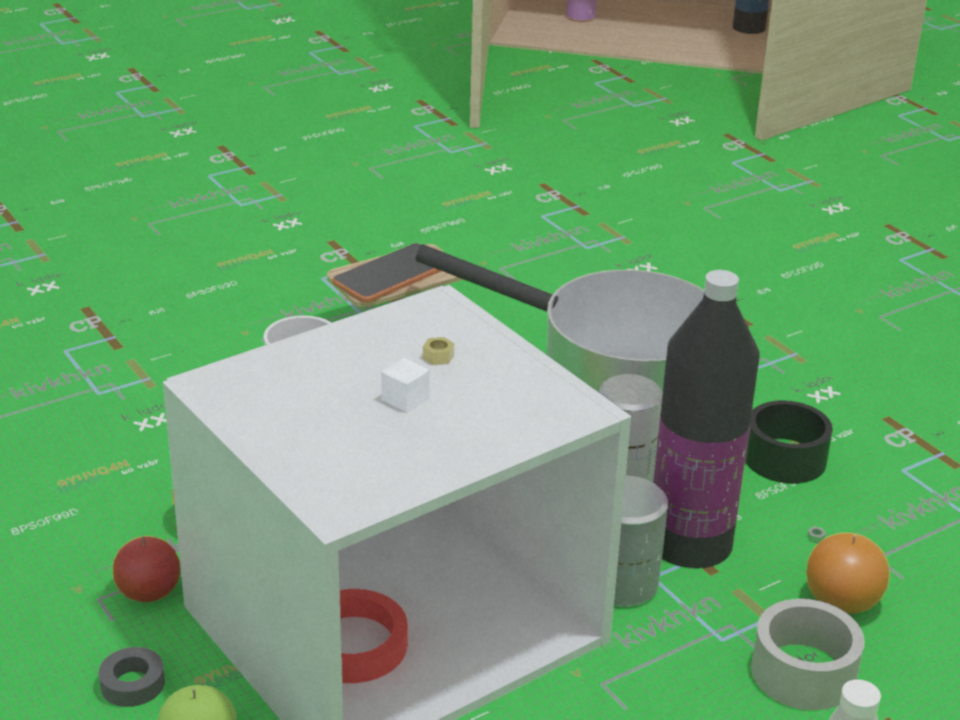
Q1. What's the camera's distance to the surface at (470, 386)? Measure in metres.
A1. ~1.42 metres

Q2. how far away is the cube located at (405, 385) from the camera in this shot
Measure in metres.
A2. ~1.37 metres

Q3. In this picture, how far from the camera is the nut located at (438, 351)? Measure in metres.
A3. ~1.44 metres

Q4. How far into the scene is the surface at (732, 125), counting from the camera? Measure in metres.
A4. ~2.53 metres

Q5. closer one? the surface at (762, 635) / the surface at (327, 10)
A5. The surface at (762, 635)

